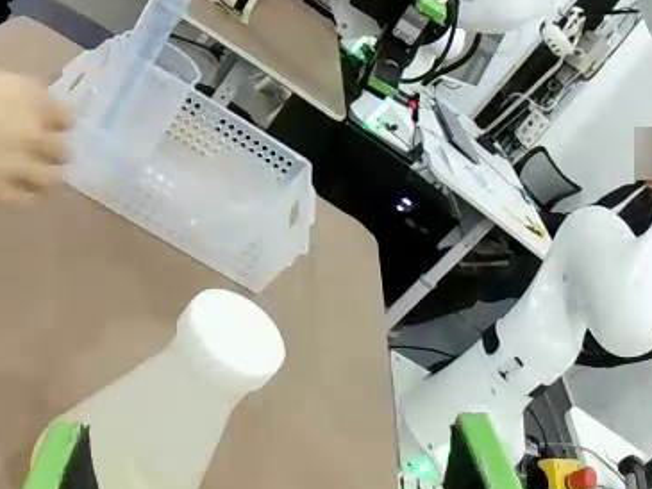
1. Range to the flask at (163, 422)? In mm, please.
It's roughly 295 mm from the lens.
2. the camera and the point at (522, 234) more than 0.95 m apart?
yes
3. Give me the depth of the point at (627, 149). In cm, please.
It's about 378.4 cm away.
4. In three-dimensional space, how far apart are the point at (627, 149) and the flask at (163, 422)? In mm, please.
It's about 4082 mm.
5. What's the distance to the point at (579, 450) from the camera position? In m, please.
It's 1.069 m away.
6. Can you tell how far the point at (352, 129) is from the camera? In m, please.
Roughly 1.817 m from the viewpoint.
